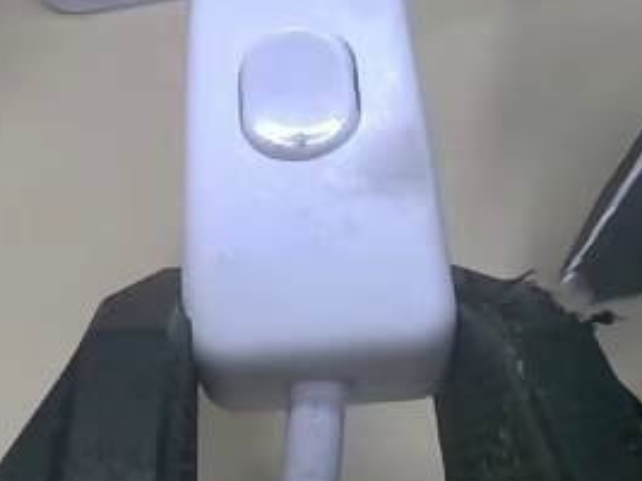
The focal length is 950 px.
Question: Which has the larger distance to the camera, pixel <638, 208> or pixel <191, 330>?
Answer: pixel <638, 208>

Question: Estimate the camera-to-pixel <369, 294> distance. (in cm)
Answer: approx. 8.3 cm

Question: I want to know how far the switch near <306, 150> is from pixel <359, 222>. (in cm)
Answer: approx. 0.9 cm

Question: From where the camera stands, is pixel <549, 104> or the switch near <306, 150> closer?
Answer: the switch near <306, 150>

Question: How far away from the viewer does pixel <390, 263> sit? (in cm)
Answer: approx. 8.4 cm

